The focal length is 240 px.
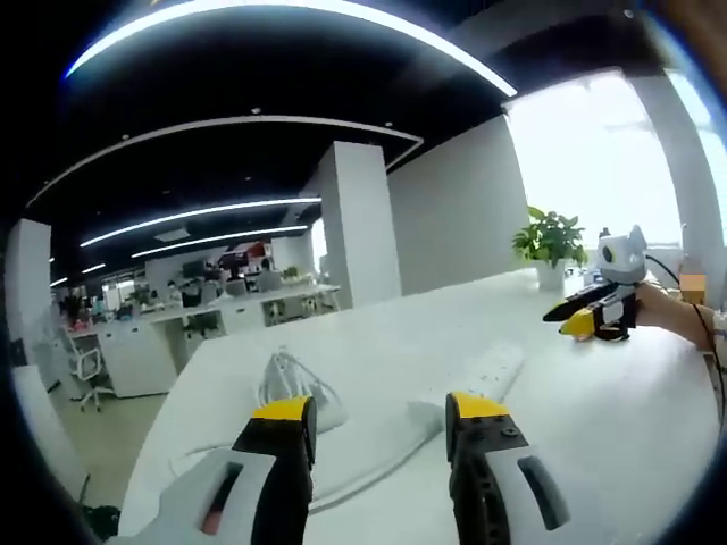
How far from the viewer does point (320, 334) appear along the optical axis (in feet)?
2.472

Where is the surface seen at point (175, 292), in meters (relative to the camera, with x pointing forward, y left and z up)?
(2.177, 2.426, -0.135)

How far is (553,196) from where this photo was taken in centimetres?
196.9

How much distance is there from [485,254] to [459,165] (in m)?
1.367

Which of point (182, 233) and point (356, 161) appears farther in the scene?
point (182, 233)

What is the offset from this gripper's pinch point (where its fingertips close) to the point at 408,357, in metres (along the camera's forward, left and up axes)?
(0.358, -0.075, -0.109)

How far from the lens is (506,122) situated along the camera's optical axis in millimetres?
2245

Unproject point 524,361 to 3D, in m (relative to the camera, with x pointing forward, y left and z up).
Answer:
(0.347, -0.267, -0.143)

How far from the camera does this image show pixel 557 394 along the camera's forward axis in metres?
0.227

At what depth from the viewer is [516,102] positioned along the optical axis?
2003mm

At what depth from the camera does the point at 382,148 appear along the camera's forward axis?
359.8cm

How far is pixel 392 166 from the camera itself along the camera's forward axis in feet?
13.587

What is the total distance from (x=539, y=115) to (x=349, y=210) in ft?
9.267

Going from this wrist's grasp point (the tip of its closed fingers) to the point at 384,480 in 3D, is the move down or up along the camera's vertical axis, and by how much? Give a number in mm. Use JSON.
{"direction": "down", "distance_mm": 141}

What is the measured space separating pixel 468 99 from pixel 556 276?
2.822m

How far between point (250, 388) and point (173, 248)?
18.173 ft

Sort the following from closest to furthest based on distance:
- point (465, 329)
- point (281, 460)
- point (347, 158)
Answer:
1. point (281, 460)
2. point (465, 329)
3. point (347, 158)

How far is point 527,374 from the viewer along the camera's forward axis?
1.005 ft

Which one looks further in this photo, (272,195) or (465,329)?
(272,195)

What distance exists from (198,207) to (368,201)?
3513 mm

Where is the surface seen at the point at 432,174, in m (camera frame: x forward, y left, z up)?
(3.487, -0.936, 1.714)

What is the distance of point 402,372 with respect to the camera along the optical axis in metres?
0.413

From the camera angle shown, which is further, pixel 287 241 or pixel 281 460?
pixel 287 241

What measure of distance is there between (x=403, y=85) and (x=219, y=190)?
373.8cm

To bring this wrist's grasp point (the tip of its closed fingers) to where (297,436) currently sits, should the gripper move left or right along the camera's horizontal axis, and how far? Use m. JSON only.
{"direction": "left", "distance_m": 0.025}

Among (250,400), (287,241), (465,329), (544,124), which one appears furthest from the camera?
(287,241)

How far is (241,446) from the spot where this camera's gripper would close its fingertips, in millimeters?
80
